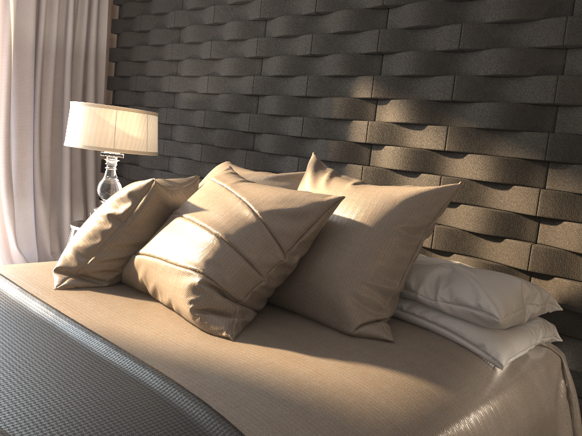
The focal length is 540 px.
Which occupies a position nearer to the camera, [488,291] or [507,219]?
[488,291]

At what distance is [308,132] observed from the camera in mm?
2628

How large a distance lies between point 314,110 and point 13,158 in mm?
2158

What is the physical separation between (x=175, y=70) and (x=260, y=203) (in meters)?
2.19

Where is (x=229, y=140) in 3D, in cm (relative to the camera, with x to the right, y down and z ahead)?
(-34, -43, 305)

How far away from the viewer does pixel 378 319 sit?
61.4 inches

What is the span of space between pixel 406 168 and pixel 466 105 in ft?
1.16

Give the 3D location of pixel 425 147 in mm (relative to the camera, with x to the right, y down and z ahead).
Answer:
(554, -291, 2183)

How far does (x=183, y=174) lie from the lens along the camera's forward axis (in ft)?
11.0

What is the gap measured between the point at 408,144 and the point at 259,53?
1.05 meters

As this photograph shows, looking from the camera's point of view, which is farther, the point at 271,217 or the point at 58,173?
the point at 58,173

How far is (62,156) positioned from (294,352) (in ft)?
10.0

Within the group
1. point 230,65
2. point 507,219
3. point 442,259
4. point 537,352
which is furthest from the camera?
point 230,65

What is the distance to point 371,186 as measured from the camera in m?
1.72

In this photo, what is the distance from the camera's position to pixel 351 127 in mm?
2464

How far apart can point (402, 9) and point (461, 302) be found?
1.33 meters

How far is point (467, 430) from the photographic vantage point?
1.21 meters

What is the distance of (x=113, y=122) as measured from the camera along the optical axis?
2.77m

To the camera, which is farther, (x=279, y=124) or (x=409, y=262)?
(x=279, y=124)

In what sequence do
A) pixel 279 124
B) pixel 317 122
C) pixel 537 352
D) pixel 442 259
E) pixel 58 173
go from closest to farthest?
pixel 537 352 → pixel 442 259 → pixel 317 122 → pixel 279 124 → pixel 58 173

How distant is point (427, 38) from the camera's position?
2.19 meters

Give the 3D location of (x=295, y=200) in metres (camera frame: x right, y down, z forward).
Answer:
(0.01, -0.05, 1.57)

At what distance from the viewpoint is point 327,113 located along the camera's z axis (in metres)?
2.54
